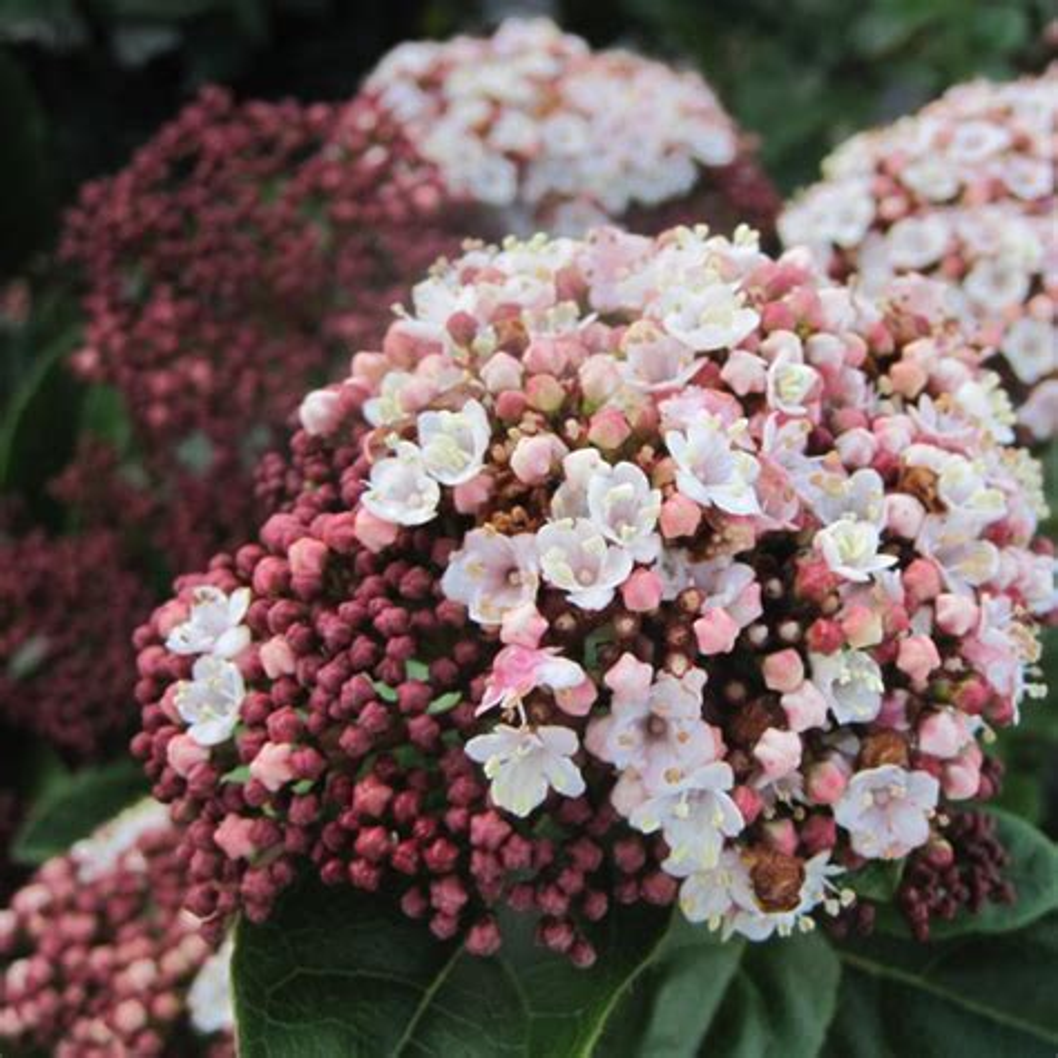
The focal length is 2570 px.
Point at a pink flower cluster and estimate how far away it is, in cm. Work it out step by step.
Pixel: (242, 282)
Edge pixels: (152, 532), (349, 103)
Span in the image = √((349 − 152)² + (532 − 103)²) = 472 px
True span ≈ 4.6 cm
Depth = focal length × true span ÷ span in the image = 2570 × 4.6 ÷ 472 = 25.0 cm
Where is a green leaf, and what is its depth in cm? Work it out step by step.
Pixel: (77, 809)
Edge pixels: (12, 853), (139, 768)
Span in the image = √((139 − 12)² + (853 − 768)²) = 153 px
True span ≈ 1.5 cm
Depth = focal length × true span ÷ span in the image = 2570 × 1.5 ÷ 153 = 25.2 cm
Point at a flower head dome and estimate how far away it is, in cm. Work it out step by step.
Pixel: (610, 597)
Edge pixels: (135, 751), (1032, 463)
Span in the image = √((1032 − 135)² + (751 − 463)²) = 942 px
True span ≈ 6.9 cm
Depth = focal length × true span ÷ span in the image = 2570 × 6.9 ÷ 942 = 18.8 cm
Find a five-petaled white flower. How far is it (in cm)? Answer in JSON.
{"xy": [527, 764], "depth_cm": 18.1}
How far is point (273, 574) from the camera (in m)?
0.192
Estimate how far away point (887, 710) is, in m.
0.186
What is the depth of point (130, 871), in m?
0.229
